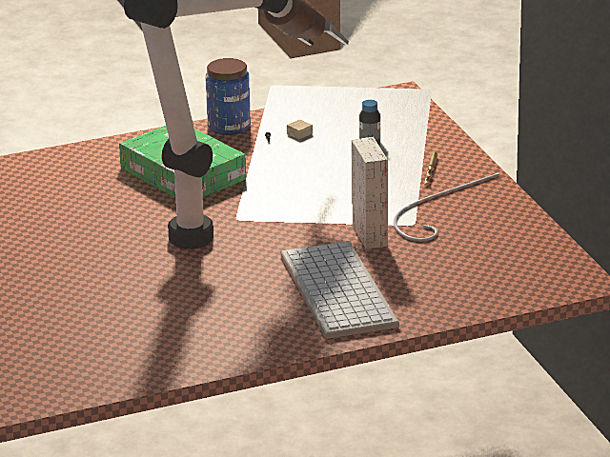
The z-distance from the camera to the keyboard at (338, 289) is 4.16 m.
The z-distance from the camera to the block at (299, 129) is 4.71 m.
The z-distance from the camera to the bottle at (370, 121) is 4.65 m.
The z-distance from the camera to the surface at (193, 195) is 4.30 m.
The z-distance from the camera to the box at (370, 192) is 4.27 m.
The z-distance from the camera to the surface at (5, 12) is 7.01 m.
